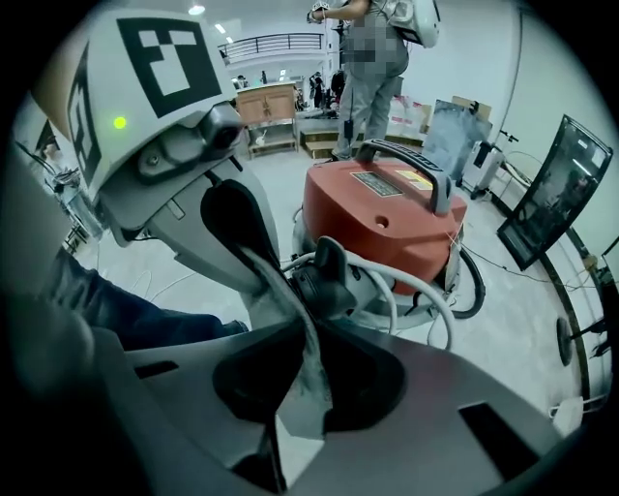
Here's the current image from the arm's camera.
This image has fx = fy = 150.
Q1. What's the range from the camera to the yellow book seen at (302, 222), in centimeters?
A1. I don't see the yellow book anywhere in the frame.

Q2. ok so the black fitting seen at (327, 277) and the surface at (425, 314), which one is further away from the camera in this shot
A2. The surface at (425, 314) is farther.

